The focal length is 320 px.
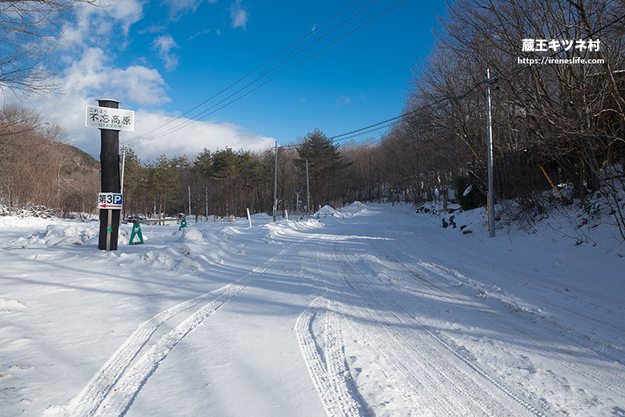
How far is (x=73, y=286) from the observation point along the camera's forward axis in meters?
5.70

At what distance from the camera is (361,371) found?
10.2ft

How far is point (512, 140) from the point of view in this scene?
13.7 m

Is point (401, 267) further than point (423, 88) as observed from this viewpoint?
No

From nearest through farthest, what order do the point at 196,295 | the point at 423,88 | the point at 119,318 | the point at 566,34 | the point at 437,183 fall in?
the point at 119,318 < the point at 196,295 < the point at 566,34 < the point at 423,88 < the point at 437,183

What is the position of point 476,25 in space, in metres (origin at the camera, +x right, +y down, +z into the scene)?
(6.00, -6.71, 11.66)

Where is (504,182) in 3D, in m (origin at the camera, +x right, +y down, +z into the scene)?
(8.95, -1.20, 14.83)

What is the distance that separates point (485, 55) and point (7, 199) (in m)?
43.2

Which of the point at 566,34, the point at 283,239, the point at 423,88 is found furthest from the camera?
the point at 423,88

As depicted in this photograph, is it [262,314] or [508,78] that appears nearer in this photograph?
[262,314]

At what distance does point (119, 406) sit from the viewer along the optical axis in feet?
8.36

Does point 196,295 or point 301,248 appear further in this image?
point 301,248

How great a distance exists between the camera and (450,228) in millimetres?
17219

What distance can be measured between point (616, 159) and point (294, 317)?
35.5 feet

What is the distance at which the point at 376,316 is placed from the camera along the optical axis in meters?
4.73

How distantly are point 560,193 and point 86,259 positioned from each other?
14.6 meters

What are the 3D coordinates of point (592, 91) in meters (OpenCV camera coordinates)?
(7.14, -2.99, 8.10)

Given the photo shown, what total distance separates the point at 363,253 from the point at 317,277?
3553mm

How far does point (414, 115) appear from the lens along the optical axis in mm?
22578

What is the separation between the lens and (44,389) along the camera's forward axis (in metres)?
2.68

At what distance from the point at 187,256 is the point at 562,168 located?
1257 cm

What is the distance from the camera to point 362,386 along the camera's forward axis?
283 cm

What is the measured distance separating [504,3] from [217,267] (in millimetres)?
12165
